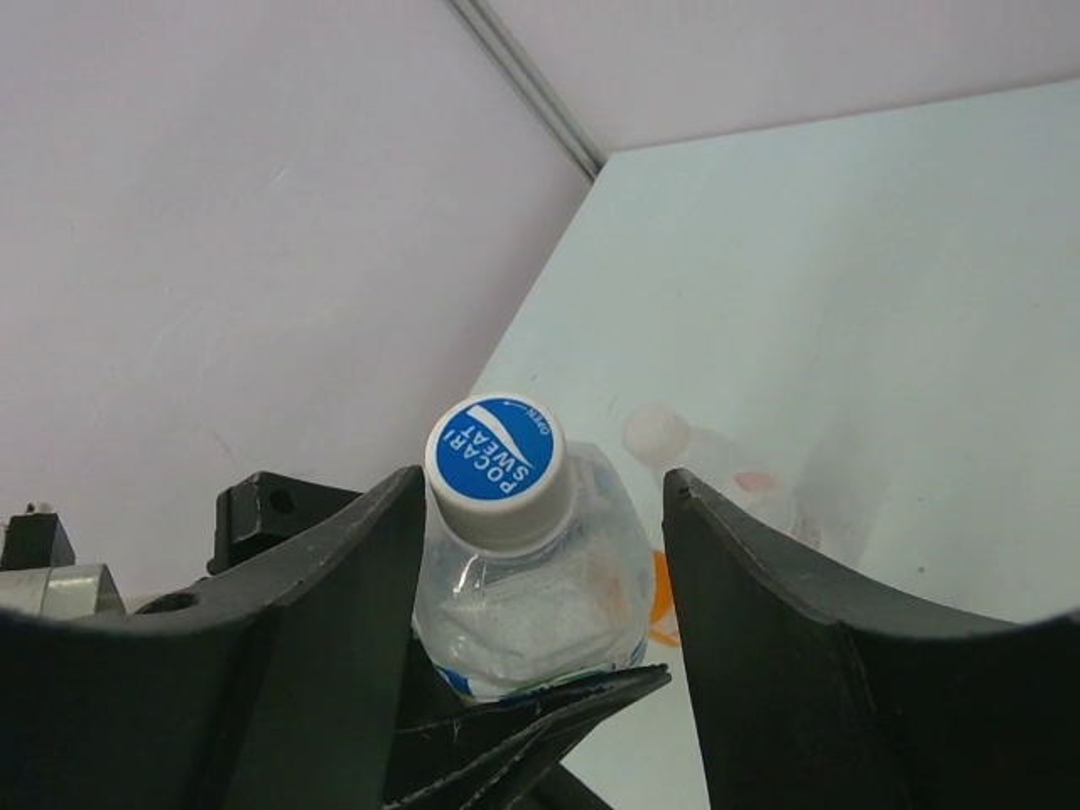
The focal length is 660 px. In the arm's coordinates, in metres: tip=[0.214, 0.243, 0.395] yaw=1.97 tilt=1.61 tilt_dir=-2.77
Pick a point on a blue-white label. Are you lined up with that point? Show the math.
Blue-white label: at (496, 446)
Going straight down, the gripper lands at: (542, 484)
Error right in the image ≈ -0.001 m
Error up in the image ≈ 0.001 m
Image right, in the arm's axes = (cos(yaw), sin(yaw)) = (cos(1.97), sin(1.97)) = (-0.389, 0.921)
Image up, in the arm's axes = (-sin(yaw), cos(yaw)) = (-0.921, -0.389)
Move = error right × image right + error up × image up = -0.001 × (-0.389, 0.921) + 0.001 × (-0.921, -0.389) = (-0.001, -0.001) m
Target = tip + move = (0.214, 0.243) + (-0.001, -0.001) = (0.213, 0.242) m
Distance to move = √((-0.001)² + (-0.001)²) = 0.001 m
Lined up (within 0.02 m)? 0.001 < 0.02, so yes
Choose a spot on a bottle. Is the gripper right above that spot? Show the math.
Bottle: at (534, 589)
Going straight down, the gripper lands at: (542, 484)
Error right in the image ≈ -0.024 m
Error up in the image ≈ -0.008 m
Image right, in the arm's axes = (cos(yaw), sin(yaw)) = (cos(1.97), sin(1.97)) = (-0.389, 0.921)
Image up, in the arm's axes = (-sin(yaw), cos(yaw)) = (-0.921, -0.389)
Move = error right × image right + error up × image up = -0.024 × (-0.389, 0.921) + (-0.008) × (-0.921, -0.389) = (0.017, -0.019) m
Target = tip + move = (0.214, 0.243) + (0.017, -0.019) = (0.231, 0.224) m
Distance to move = √(0.017² + (-0.019)²) = 0.025 m
Lined up (within 0.02 m)? 0.025 ≥ 0.02, so no
